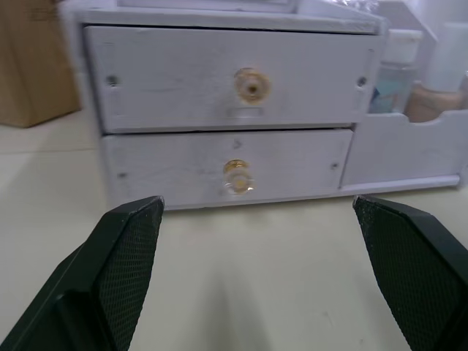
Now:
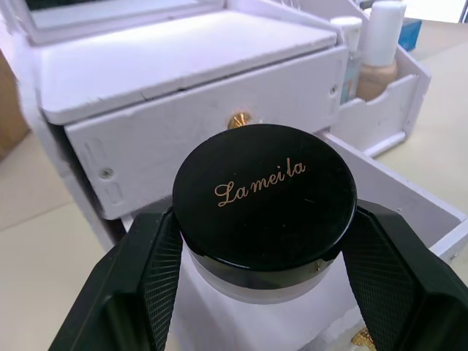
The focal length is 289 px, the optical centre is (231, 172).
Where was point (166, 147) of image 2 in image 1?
[170, 75]
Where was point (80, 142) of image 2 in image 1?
[96, 42]
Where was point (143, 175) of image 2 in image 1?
[143, 95]
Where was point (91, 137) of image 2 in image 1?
[105, 40]
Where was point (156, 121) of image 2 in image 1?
[166, 47]
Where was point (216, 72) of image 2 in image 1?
[234, 23]
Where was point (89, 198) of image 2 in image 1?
[94, 102]
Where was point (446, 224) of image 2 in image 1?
hidden
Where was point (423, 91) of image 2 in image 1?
out of view
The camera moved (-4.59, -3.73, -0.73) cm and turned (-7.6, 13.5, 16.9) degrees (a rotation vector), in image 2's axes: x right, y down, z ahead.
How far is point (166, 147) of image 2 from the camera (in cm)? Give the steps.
In image 1: (170, 75)
Lens distortion: small
Without the rotation = (170, 75) rotated by (7.6, -13.5, -16.9) degrees = (52, 55)
Parallax in x = 52 - 166 = -114 px
Pixels from centre = 52 - 231 = -179 px
Depth = (focal length × move right - pixels from centre × move ahead) / parallax = (289 × (-4.59) - (-179) × (-0.73)) / (-114) = (-1326.51 - 130.67) / (-114) = -1457.18 / (-114) = 12.8 cm
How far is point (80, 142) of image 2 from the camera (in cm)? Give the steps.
In image 1: (96, 42)
Lens distortion: small
Without the rotation = (96, 42) rotated by (7.6, -13.5, -16.9) degrees = (-63, 33)
Parallax in x = -63 - 80 = -143 px
Pixels from centre = -63 - 231 = -294 px
Depth = (focal length × move right - pixels from centre × move ahead) / parallax = (289 × (-4.59) - (-294) × (-0.73)) / (-143) = (-1326.51 - 214.62) / (-143) = -1541.13 / (-143) = 10.8 cm
